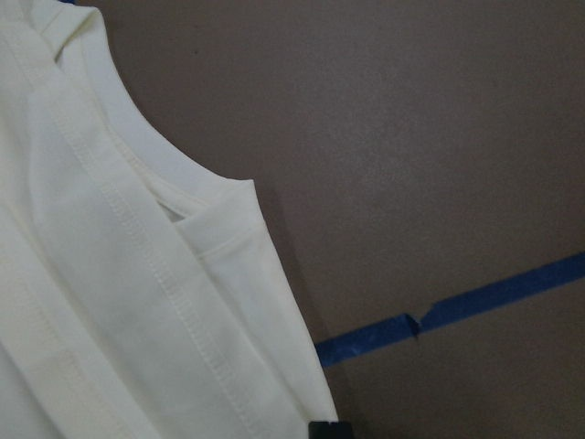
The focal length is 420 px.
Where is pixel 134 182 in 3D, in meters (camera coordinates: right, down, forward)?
(-0.081, -0.018, 0.215)

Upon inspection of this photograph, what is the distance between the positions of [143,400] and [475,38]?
0.246m

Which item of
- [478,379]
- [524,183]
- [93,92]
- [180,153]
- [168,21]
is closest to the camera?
[478,379]

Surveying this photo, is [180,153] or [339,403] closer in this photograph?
[339,403]

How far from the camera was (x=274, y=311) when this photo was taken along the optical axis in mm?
179

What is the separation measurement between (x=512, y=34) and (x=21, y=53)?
292 mm

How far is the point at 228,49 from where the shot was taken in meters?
0.252

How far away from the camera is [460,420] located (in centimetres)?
15.9

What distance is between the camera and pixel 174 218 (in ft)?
0.683

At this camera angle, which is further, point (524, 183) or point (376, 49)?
point (376, 49)

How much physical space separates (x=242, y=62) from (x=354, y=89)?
0.068 meters

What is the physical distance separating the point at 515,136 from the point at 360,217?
0.087 m

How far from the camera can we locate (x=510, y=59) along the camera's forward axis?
0.227 metres

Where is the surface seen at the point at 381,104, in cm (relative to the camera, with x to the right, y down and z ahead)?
(4.7, -6.0, 22.4)

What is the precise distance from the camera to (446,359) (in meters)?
0.169

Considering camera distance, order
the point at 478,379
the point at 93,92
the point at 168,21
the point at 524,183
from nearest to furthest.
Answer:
the point at 478,379
the point at 524,183
the point at 93,92
the point at 168,21

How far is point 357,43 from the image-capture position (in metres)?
0.243

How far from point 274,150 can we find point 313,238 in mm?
53

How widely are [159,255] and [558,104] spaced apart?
21.0 cm

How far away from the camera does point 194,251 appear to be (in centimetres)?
19.6

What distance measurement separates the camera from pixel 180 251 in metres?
0.196

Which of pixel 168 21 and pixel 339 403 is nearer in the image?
pixel 339 403

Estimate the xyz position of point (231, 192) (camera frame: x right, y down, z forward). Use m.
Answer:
(-0.030, -0.012, 0.204)
